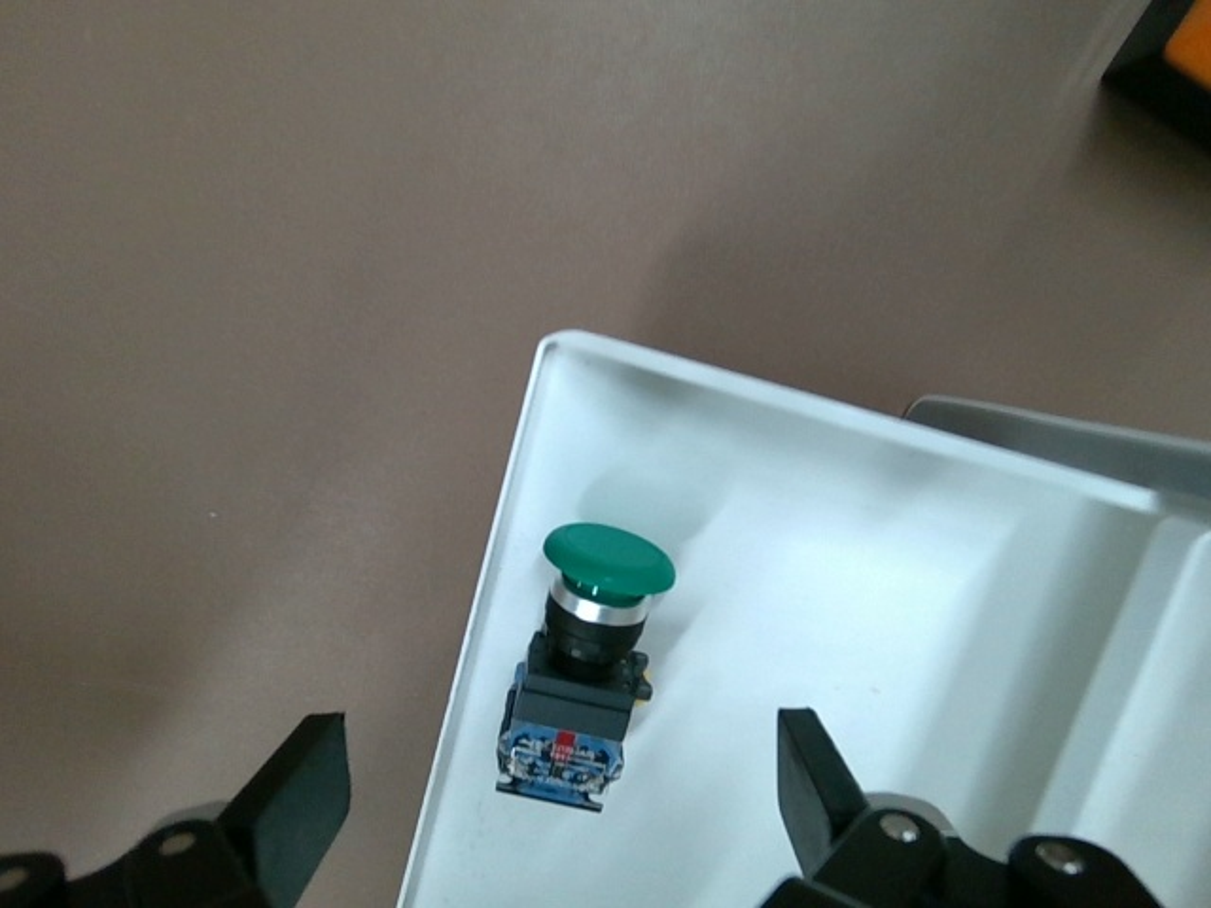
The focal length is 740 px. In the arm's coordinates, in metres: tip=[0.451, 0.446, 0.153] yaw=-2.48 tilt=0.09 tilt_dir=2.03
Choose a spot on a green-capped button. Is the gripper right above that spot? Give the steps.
Green-capped button: pixel (612, 566)
Spot straight below the gripper: (571, 647)
Gap right in the picture ≈ 0.012 m
Gap up in the picture ≈ 0.021 m
Picture right, in the arm's axes = (cos(yaw), sin(yaw)) = (cos(-2.48), sin(-2.48)) = (-0.789, -0.614)
Picture up, in the arm's axes = (-sin(yaw), cos(yaw)) = (0.614, -0.789)
Move = gap right × picture right + gap up × picture up = 0.012 × (-0.789, -0.614) + 0.021 × (0.614, -0.789) = (0.003, -0.024) m
Target = tip + move = (0.451, 0.446) + (0.003, -0.024) = (0.454, 0.422) m
Length of the move = √(0.003² + (-0.024)²) = 0.024 m
Lined up (within 0.02 m)? 0.024 ≥ 0.02, so no
